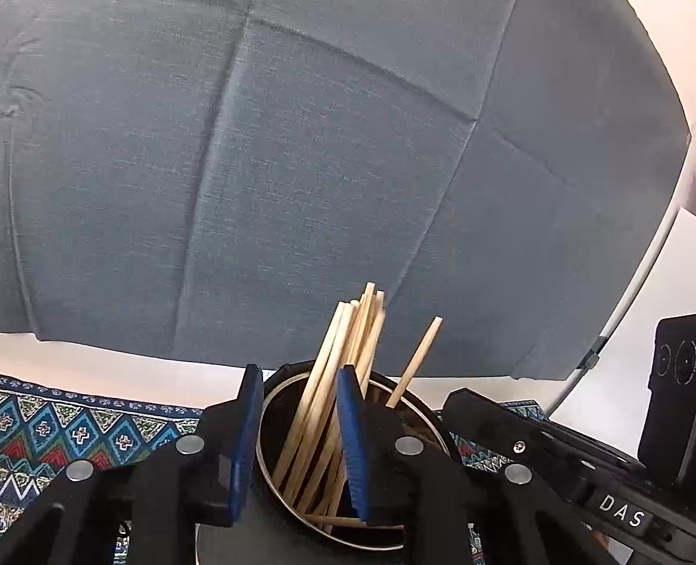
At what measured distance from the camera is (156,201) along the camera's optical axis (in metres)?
0.239

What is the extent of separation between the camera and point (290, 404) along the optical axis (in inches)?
6.67

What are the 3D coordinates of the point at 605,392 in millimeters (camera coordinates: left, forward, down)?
(-616, 679, 251)

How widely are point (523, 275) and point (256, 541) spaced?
42.5cm

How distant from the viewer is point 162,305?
0.956ft

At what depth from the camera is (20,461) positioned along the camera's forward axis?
16.5 cm

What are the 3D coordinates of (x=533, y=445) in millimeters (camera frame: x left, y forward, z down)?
(-79, 127, 66)

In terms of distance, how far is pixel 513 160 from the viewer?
0.329 meters

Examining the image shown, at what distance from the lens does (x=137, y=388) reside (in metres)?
0.289

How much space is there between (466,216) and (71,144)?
0.348 m

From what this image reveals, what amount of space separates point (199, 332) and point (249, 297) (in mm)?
62

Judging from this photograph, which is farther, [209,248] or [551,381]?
[551,381]

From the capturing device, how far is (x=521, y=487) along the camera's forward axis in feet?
0.216

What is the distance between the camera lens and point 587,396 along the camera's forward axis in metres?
0.711

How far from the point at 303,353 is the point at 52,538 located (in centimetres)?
34.1

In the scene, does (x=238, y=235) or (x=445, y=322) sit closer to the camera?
(x=238, y=235)

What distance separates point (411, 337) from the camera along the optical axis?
42.2cm

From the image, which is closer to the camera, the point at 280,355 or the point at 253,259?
the point at 253,259

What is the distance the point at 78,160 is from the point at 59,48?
8.7 cm

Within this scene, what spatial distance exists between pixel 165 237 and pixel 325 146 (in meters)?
0.142

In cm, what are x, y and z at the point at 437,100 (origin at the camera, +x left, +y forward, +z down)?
(-7.7, 26.9, -14.8)

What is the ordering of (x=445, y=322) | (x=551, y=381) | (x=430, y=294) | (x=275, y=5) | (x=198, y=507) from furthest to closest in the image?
(x=551, y=381)
(x=445, y=322)
(x=430, y=294)
(x=275, y=5)
(x=198, y=507)

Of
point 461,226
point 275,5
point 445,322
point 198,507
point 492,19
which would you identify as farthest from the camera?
point 445,322
